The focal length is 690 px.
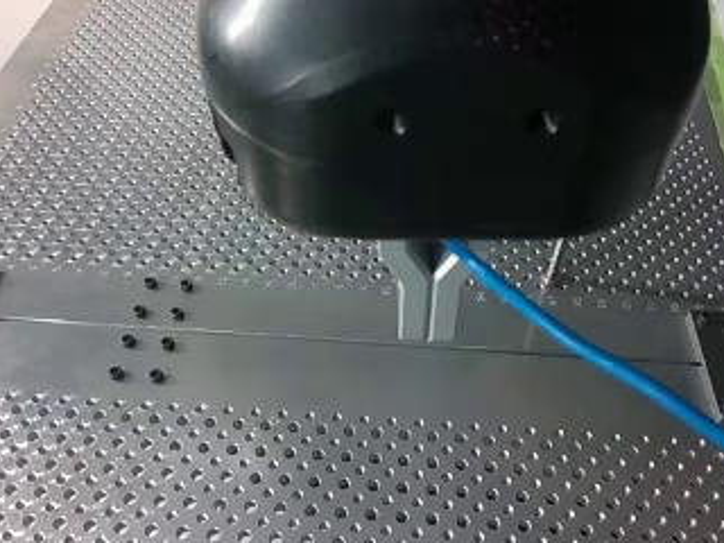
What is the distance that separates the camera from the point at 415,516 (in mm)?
447

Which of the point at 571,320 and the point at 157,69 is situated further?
the point at 157,69

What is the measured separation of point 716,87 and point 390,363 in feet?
1.75

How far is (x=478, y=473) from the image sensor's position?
1.531 feet

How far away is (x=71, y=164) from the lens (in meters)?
0.69

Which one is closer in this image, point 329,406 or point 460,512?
point 460,512

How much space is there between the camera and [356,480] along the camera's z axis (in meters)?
0.46

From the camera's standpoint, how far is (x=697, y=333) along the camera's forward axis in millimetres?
543

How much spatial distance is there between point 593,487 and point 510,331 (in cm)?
13.8

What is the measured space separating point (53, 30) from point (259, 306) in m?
0.51

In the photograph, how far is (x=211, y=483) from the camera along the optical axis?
1.518 feet

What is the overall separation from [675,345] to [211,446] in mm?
365

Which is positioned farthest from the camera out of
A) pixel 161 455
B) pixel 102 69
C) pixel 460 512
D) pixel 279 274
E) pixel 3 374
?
pixel 102 69

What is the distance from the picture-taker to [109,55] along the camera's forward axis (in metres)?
0.81

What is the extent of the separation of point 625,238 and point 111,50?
61.0 centimetres

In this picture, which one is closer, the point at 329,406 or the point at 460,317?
the point at 329,406

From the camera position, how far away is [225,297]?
22.54 inches

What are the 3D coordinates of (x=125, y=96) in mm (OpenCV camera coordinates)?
(-257, -191, 763)

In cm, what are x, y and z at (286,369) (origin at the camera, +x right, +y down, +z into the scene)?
(-5.8, 7.5, 52.4)

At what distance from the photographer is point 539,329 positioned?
0.55m

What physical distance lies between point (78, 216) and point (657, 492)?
53.1cm

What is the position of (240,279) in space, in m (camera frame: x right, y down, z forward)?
(-0.103, 0.007, 0.586)

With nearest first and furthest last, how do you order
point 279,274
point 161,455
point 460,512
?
point 460,512 → point 161,455 → point 279,274
